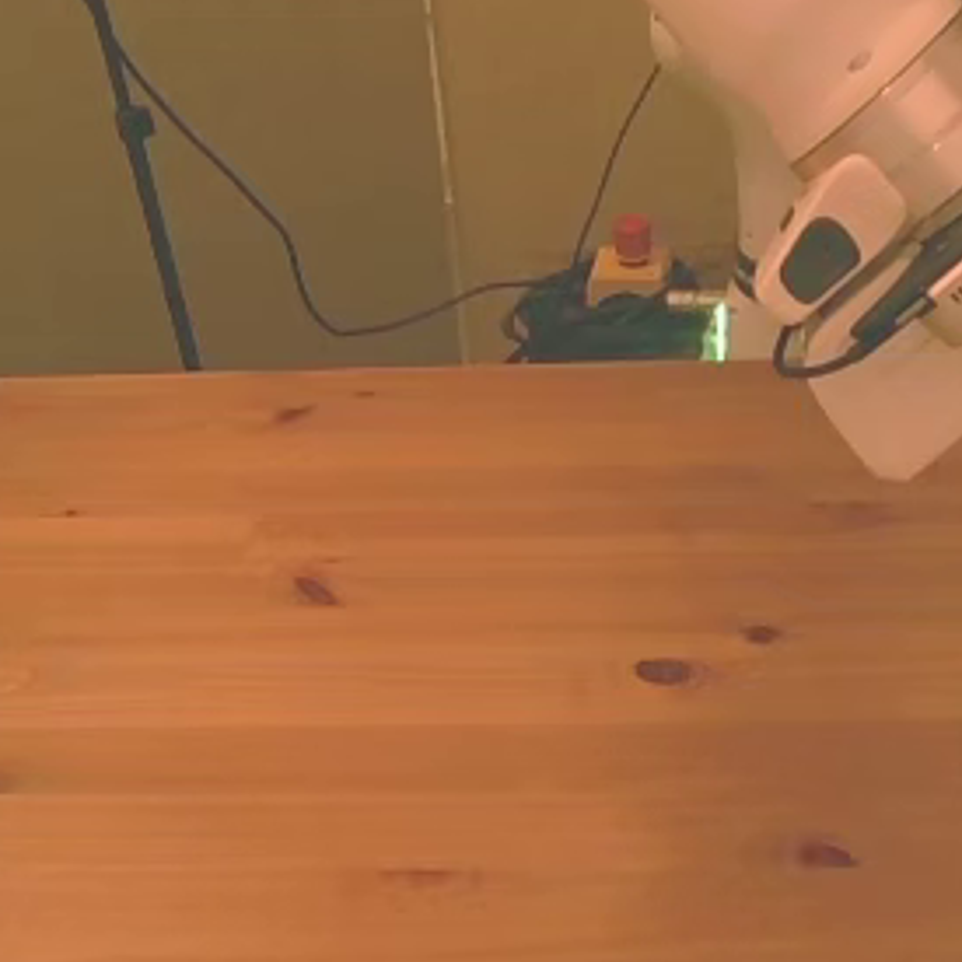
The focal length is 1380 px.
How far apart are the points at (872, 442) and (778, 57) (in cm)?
15.4
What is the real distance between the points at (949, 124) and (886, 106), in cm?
2.3
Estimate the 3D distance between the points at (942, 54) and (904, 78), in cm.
1.7
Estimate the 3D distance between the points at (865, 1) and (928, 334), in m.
0.13
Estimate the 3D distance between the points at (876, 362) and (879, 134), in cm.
9.3
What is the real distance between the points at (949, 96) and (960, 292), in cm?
7.9
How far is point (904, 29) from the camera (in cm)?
48.7
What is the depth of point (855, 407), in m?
0.55
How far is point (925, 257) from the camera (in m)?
0.53
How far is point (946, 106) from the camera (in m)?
0.49
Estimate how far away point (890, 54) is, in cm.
48.6
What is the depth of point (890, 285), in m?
0.52
